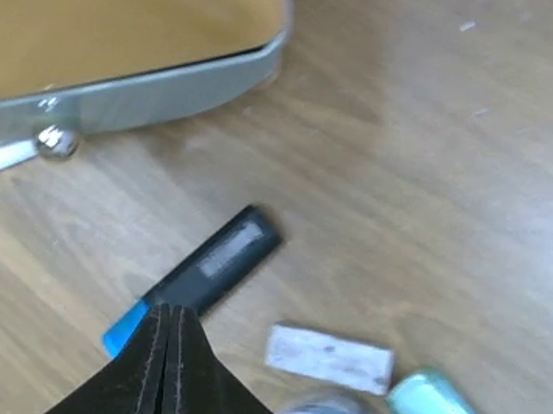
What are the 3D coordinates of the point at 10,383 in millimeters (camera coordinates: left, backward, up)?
(154, -333, -103)

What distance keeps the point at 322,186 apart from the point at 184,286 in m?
0.081

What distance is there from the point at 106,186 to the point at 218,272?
0.082 m

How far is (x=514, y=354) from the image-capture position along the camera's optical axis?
0.268 metres

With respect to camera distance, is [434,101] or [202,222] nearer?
[434,101]

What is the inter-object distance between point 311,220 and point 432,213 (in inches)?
2.11

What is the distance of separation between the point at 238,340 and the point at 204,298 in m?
0.029

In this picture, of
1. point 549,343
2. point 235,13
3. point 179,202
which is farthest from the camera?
point 179,202

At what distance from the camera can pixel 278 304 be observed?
294mm

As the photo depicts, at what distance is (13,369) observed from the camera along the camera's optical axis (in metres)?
0.332

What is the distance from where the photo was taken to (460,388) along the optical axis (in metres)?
0.273

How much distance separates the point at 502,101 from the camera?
0.272m

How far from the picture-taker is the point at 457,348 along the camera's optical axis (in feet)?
0.898

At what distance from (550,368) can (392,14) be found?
0.546 feet

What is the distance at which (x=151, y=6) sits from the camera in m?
0.161

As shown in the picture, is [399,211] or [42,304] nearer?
[399,211]

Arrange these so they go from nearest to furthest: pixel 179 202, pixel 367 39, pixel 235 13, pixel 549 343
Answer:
1. pixel 235 13
2. pixel 549 343
3. pixel 367 39
4. pixel 179 202

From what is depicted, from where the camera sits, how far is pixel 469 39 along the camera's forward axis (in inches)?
10.89

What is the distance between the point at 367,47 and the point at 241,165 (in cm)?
7.9

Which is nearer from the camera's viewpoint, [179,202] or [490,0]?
[490,0]

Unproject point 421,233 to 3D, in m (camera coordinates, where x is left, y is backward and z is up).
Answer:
(-0.063, -0.279, -0.012)

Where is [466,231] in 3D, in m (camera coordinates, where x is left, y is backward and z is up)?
(-0.081, -0.274, -0.011)

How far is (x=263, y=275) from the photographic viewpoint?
0.296 meters
